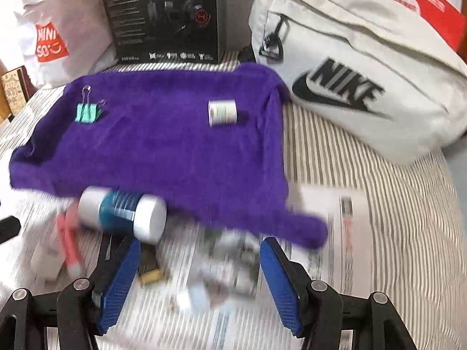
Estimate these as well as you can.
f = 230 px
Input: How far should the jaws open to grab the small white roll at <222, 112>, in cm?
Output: Approximately 3.3 centimetres.
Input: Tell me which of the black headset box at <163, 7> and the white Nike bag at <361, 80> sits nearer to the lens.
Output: The white Nike bag sits closer.
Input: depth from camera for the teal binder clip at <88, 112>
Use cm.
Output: Roughly 29.7 centimetres.
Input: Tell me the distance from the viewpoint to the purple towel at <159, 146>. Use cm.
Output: Depth: 26.3 centimetres.
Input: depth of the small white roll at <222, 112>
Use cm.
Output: Depth: 25.4 centimetres.
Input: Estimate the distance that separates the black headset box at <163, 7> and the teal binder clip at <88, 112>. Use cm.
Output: The distance is about 21.9 centimetres.
